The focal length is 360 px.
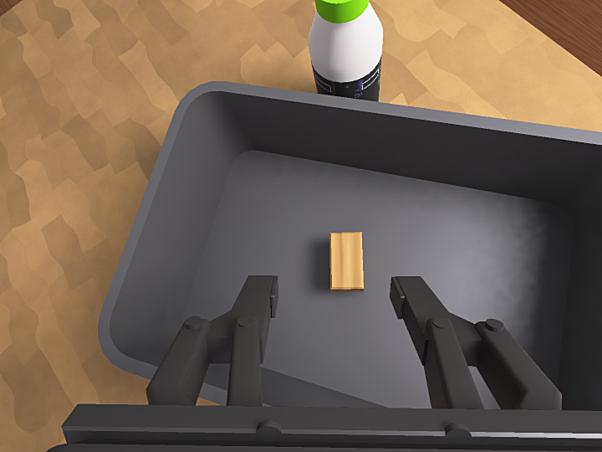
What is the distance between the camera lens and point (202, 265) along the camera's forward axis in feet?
0.98

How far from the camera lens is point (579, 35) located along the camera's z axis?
118.6cm

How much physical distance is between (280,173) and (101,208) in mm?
170

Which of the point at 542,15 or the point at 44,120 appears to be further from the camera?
the point at 542,15

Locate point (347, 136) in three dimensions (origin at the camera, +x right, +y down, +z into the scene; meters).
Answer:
(0.032, -0.062, 0.248)

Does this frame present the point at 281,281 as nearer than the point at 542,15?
Yes

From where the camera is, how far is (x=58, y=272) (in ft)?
1.06

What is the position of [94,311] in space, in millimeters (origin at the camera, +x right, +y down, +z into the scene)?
(-176, 73, 307)

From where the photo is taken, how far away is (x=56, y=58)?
0.39 metres

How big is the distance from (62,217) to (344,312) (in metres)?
0.27

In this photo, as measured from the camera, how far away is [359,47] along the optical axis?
212 mm

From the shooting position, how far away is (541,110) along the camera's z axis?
0.939ft

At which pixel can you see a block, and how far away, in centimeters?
(346, 261), 25.3 centimeters

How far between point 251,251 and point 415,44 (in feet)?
0.76

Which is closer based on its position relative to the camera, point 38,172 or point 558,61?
point 558,61

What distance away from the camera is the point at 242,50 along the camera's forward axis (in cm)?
35.0

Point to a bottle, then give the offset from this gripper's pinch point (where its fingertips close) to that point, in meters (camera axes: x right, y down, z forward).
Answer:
(346, 49), offset (0.014, -0.126, 0.074)

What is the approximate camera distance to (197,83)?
34.9cm

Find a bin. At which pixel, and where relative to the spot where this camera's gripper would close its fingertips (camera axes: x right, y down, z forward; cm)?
(415, 214), offset (7.6, -3.2, 14.2)

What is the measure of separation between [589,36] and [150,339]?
156.6 centimetres
